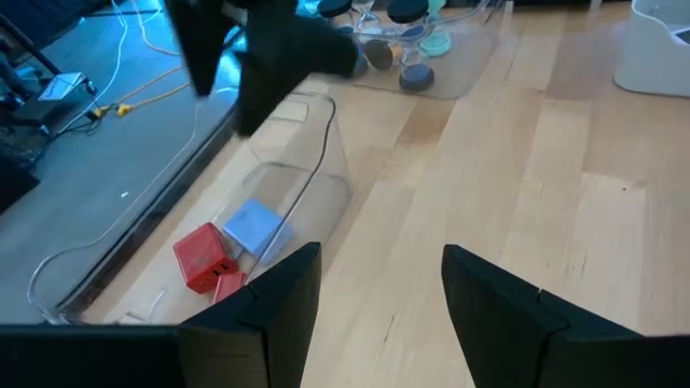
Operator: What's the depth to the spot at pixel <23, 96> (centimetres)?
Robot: ~292.6 cm.
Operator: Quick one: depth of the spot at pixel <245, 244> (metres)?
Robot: ~0.340 m.
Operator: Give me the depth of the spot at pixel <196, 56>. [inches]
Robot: ~10.7 in.
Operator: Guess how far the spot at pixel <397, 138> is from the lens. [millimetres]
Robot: ~414 mm.
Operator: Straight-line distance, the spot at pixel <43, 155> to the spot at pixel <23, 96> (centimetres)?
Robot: ~82.7 cm.
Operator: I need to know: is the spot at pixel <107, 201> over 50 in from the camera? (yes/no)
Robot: Yes.
